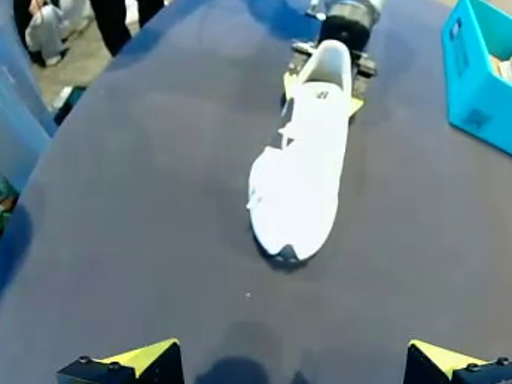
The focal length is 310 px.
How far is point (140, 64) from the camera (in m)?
0.46
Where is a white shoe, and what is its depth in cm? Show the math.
Position in the image: (295, 174)
Edge pixels: (268, 145), (342, 156)
Apparent size = sqrt((342 - 268)**2 + (156 - 145)**2) = 75 px
True size ~ 8.8 cm
Depth = focal length * true size / apparent size = 310 * 8.8 / 75 = 36.4 cm
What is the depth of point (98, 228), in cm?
35.6
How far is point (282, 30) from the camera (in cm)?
52.9
